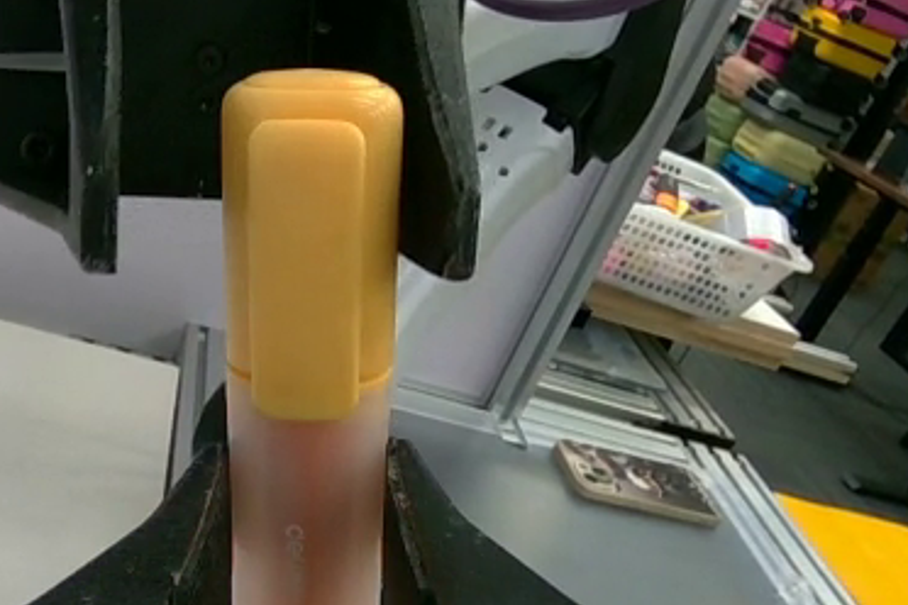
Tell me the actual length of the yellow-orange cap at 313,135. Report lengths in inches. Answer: 1.8 inches
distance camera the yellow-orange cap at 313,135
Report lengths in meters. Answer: 0.119 meters
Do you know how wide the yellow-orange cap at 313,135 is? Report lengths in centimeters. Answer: 2.3 centimeters
